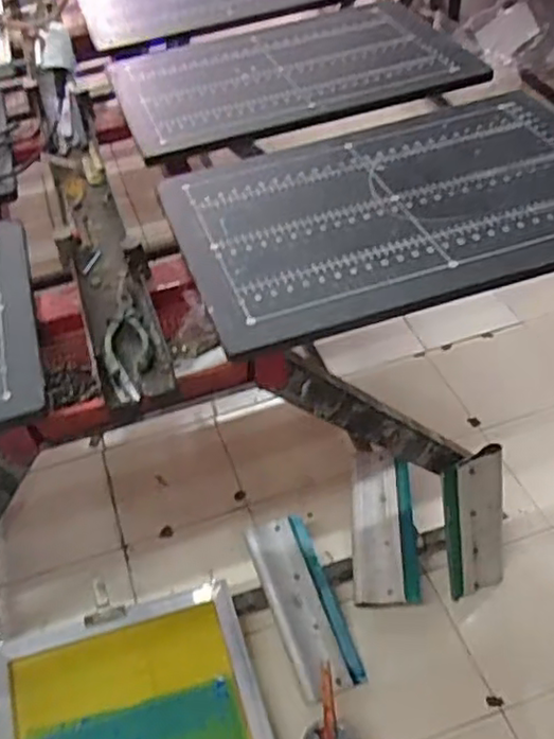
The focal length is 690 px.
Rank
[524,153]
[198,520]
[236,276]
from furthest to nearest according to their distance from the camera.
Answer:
1. [198,520]
2. [524,153]
3. [236,276]

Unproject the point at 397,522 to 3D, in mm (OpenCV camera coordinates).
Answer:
(263, 336, 1499)

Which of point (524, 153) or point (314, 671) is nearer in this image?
point (524, 153)

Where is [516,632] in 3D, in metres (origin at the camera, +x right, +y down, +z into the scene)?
(0.494, 0.546, 1.411)

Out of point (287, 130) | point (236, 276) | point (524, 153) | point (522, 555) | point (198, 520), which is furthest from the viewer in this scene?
point (198, 520)

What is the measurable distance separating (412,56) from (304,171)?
430 mm

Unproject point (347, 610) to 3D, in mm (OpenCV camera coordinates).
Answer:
(147, 503, 1410)

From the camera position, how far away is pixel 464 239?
0.882 metres

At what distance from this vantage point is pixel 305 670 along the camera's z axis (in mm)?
1334

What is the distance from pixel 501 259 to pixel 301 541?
0.802 meters

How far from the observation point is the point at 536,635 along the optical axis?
55.23 inches

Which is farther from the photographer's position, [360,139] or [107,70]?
[107,70]

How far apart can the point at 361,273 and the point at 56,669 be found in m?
1.055

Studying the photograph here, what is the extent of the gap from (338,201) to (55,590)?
1117 millimetres

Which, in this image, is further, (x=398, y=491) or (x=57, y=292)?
(x=398, y=491)

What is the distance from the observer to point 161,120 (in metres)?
1.199

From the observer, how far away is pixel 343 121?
1.164 meters

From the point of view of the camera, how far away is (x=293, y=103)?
47.54 inches

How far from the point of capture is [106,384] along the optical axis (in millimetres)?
732

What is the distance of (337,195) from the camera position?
987 millimetres

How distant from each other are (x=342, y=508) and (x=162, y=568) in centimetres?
45.9

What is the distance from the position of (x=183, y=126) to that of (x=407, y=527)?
92.9cm

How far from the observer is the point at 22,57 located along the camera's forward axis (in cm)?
148.8
